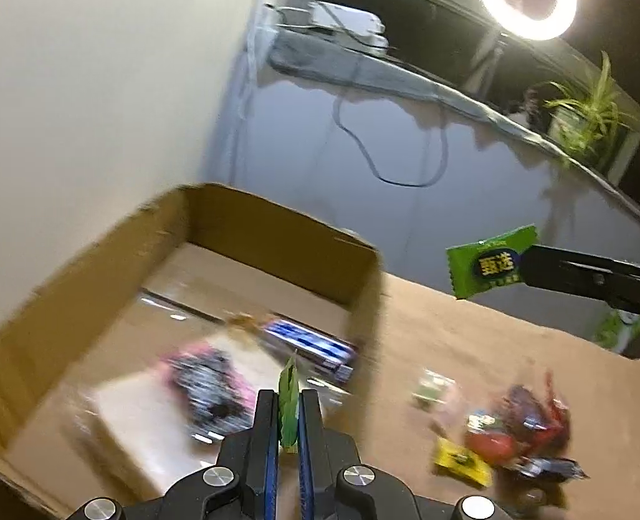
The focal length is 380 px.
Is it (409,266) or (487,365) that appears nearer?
(487,365)

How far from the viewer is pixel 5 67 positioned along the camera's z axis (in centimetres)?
10.7

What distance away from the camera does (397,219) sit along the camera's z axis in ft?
2.625

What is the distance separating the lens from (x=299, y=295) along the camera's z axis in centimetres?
31.3

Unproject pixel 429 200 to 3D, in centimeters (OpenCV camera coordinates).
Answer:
(22.8, -12.6, 77.4)

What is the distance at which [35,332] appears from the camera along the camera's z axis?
0.148 meters

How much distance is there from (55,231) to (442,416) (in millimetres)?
294

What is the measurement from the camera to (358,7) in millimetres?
1214

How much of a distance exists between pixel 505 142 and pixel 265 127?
1.571ft

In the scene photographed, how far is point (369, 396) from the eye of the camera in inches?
6.97

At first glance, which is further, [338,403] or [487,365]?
[487,365]

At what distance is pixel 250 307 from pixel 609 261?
9.21 inches

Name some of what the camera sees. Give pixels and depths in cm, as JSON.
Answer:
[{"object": "blue bar", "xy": [314, 350], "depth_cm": 22.3}, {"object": "cardboard box", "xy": [208, 212], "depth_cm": 30.9}, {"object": "green snack packet", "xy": [289, 387], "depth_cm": 12.0}, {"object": "yellow packet", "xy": [460, 459], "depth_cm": 22.1}, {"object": "pink-and-black packet", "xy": [205, 384], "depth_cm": 16.3}, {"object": "plant", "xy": [585, 119], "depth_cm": 66.1}]

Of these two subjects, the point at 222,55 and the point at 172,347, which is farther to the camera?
the point at 222,55

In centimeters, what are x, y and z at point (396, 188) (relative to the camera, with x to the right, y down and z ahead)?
(15.5, -14.6, 76.2)

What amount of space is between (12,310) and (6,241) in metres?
0.043

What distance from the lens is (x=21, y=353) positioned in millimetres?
138

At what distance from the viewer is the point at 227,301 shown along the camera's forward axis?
0.276m
